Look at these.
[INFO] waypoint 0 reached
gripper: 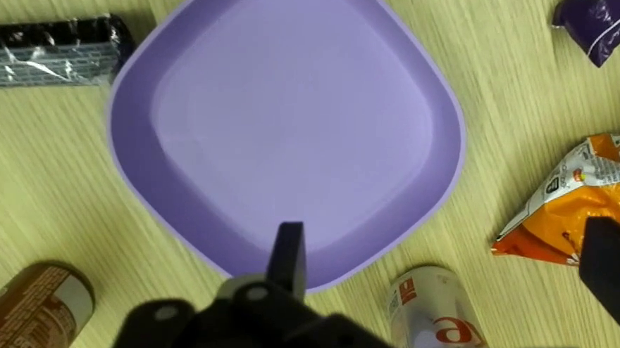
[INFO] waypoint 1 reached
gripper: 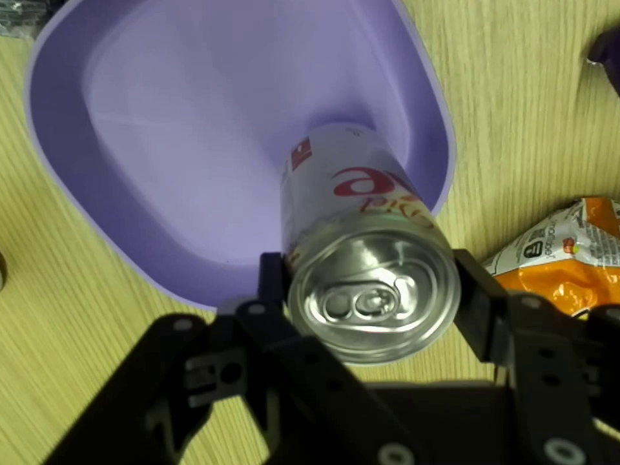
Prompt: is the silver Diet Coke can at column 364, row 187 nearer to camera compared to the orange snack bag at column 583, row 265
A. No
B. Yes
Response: B

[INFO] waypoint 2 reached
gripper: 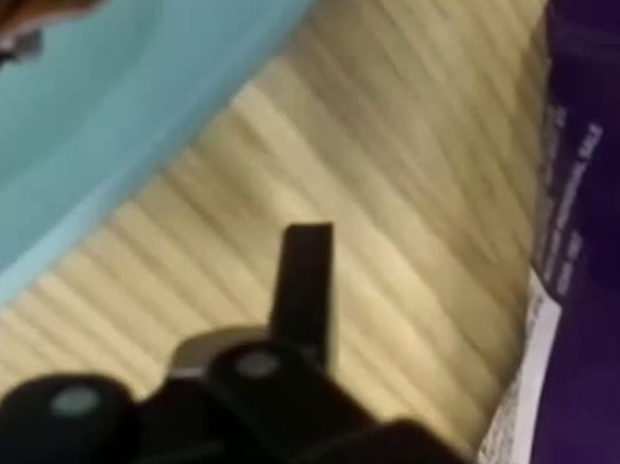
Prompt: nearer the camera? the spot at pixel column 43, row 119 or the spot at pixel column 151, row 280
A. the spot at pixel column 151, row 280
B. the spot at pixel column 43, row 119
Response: B

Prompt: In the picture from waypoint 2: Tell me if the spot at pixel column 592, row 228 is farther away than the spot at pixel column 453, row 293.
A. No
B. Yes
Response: A

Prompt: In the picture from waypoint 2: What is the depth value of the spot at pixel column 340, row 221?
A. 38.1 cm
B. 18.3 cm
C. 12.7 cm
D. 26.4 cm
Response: B

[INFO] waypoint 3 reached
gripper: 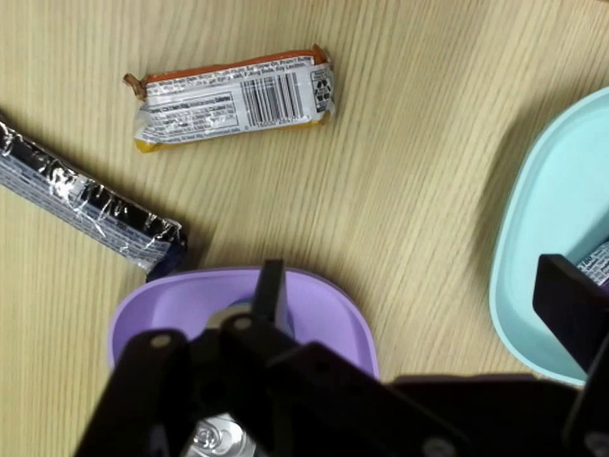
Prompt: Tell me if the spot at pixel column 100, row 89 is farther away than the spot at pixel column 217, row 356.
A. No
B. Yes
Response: B

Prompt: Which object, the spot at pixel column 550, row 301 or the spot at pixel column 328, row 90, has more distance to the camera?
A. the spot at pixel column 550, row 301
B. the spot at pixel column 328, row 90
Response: B

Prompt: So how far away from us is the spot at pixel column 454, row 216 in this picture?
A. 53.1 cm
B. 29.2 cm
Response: B

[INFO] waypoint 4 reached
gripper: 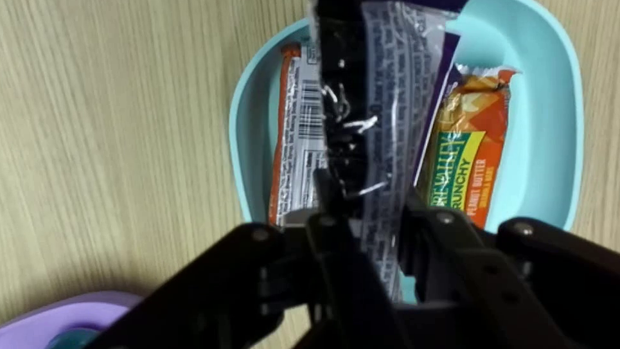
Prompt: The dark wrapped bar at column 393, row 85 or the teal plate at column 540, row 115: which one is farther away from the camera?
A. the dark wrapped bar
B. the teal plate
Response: B

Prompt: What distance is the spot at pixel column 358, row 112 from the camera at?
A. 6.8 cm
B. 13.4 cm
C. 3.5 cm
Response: B

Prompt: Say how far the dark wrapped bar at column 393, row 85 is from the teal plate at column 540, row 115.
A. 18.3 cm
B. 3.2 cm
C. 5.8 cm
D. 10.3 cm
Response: A

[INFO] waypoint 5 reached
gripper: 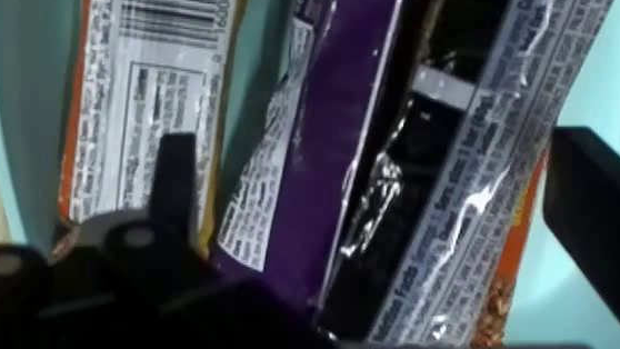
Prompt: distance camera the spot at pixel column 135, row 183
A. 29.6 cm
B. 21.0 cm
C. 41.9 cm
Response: B

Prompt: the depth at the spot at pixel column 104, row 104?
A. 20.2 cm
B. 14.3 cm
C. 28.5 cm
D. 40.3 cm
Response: A

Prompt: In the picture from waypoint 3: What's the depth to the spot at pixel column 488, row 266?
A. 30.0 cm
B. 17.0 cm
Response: A

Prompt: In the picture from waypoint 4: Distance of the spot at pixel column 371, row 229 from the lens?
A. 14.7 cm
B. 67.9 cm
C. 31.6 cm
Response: A

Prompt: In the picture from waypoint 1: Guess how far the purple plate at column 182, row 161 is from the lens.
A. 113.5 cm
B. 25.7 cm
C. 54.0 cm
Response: B

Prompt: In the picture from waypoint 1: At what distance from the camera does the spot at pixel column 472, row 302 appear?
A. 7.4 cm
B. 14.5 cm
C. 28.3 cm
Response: B

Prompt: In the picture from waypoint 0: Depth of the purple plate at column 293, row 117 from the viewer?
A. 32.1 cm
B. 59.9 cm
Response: A

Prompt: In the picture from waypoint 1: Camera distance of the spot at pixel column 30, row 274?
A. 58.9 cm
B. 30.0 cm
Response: B

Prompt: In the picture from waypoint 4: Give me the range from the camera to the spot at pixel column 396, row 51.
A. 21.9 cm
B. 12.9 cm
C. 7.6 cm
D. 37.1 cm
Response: B

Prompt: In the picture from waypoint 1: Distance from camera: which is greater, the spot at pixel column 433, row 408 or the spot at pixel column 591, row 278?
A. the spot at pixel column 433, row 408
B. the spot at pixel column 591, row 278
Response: B

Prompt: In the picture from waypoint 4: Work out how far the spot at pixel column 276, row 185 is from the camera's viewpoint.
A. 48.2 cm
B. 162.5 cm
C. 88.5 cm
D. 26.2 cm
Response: D

